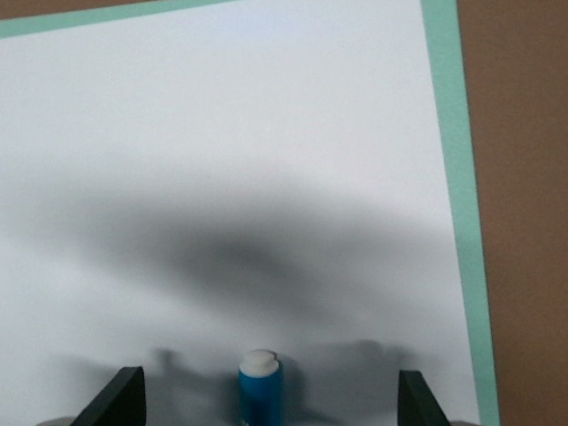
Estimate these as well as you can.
distance the point at (439,249) to the point at (193,391) (cm) = 11.6
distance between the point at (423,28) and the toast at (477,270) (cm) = can't see any toast
blue marker position in the image = (260,423)
